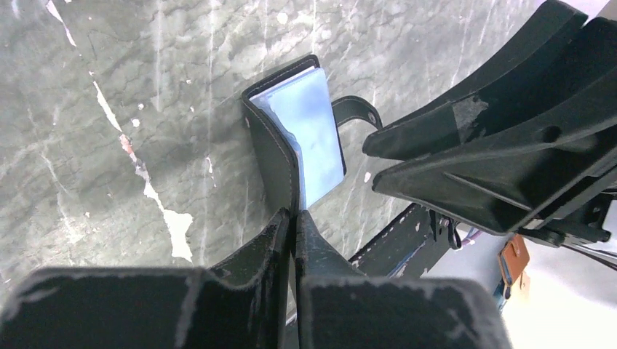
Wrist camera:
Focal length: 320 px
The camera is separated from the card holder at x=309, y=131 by 22.8 centimeters.
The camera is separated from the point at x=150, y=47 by 15.9 centimeters.
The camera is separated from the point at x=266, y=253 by 9.1 centimeters.
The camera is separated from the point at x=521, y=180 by 16.2 centimeters.
